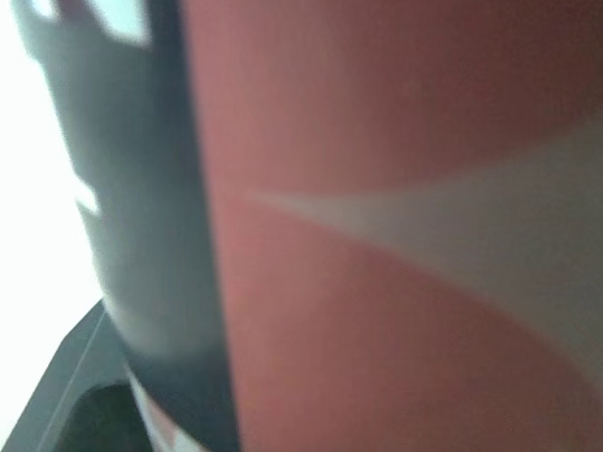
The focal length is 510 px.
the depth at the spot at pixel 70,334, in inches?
Roughly 2.7 inches.

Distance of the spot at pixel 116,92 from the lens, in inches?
Its depth is about 1.8 inches.

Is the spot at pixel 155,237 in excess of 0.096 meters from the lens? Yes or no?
no

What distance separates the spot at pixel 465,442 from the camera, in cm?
The depth is 6.9 centimeters.

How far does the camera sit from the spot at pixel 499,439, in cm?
The depth is 6.8 centimeters.

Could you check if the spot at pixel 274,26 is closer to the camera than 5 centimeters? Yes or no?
yes

